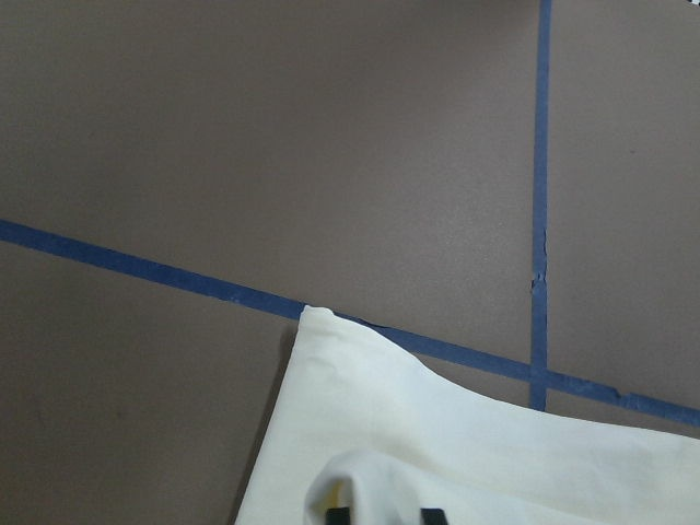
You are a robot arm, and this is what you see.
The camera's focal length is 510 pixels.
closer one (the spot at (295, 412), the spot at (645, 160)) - the spot at (295, 412)
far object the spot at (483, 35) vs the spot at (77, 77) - the spot at (483, 35)
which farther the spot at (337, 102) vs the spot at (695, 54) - the spot at (695, 54)
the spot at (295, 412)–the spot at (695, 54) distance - 0.461 m
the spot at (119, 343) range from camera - 0.231 m
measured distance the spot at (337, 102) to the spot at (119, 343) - 0.191 m
